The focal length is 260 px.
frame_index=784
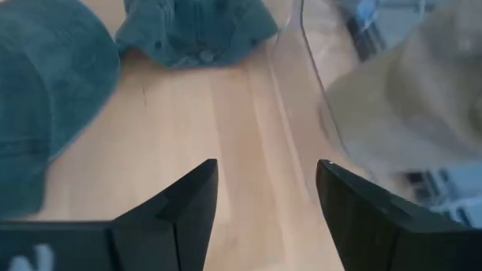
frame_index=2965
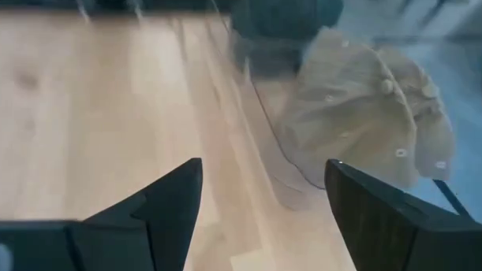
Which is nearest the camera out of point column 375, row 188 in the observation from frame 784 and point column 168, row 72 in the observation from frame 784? Point column 375, row 188 in the observation from frame 784
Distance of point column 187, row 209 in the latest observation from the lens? 8.5 cm
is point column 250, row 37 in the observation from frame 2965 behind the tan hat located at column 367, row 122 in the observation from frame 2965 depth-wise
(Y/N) Y
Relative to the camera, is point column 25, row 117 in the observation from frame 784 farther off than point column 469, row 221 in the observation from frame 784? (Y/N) N
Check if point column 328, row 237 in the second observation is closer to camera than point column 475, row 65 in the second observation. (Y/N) Y
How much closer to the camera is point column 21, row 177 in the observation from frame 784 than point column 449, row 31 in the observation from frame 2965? 240.6 cm
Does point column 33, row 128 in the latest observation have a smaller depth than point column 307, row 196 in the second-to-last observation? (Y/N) N
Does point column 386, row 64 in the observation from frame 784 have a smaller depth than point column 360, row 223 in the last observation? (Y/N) N
